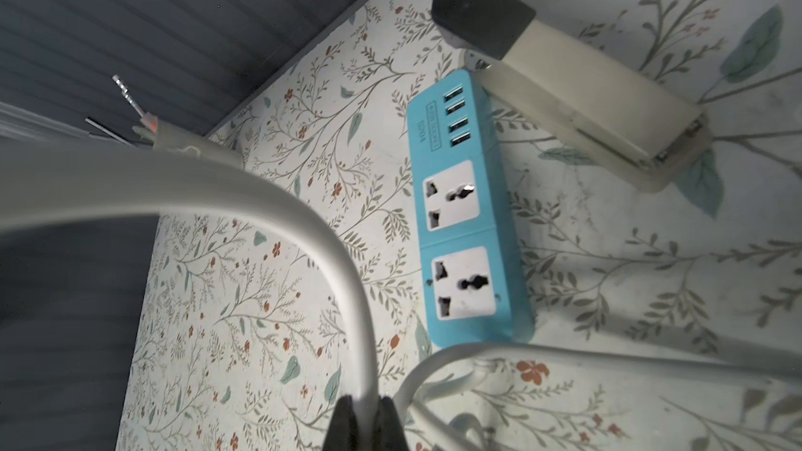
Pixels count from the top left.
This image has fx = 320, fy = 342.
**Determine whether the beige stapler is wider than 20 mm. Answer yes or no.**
yes

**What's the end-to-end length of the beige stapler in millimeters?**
150 mm

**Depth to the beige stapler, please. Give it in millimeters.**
143 mm

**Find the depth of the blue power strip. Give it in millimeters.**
177 mm

